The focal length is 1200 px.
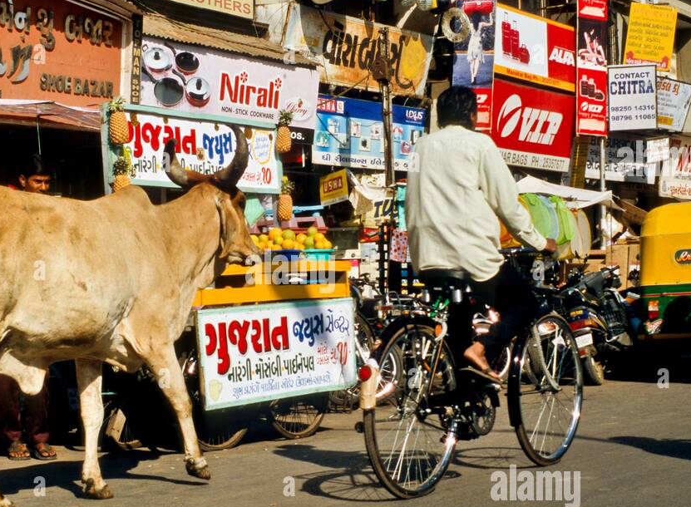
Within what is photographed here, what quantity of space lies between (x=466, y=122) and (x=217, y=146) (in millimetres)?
4339

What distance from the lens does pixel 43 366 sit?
24.5 feet

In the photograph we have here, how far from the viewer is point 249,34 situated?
19.6 metres

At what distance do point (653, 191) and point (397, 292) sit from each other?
22.2 m

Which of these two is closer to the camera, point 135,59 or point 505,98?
point 135,59

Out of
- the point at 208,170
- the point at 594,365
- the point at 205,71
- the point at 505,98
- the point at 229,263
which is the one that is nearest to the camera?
the point at 229,263

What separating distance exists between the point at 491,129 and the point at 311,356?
16.2 meters

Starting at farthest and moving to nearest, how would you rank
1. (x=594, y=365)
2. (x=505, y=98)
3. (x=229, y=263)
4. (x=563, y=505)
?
1. (x=505, y=98)
2. (x=594, y=365)
3. (x=229, y=263)
4. (x=563, y=505)

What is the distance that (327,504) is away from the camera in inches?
276

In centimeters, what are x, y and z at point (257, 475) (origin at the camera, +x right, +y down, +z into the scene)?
(-62, 156, 838)

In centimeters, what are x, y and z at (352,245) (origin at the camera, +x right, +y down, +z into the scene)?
(8, -10, 1534)

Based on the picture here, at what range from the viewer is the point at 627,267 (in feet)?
78.2

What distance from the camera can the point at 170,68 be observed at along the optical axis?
17.3 metres

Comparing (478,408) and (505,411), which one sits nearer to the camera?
(478,408)

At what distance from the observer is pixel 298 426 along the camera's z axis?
10.7m

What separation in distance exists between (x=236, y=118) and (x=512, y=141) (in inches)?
626

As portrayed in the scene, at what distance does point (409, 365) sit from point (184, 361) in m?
2.99

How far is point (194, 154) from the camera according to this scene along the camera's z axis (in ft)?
36.0

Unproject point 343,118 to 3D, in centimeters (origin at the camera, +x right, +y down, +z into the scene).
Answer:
(-5, -242, 2164)

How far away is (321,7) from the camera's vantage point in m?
21.4

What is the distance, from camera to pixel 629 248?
24.1 metres

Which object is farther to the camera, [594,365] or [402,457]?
[594,365]

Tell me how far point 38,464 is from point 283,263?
2637mm
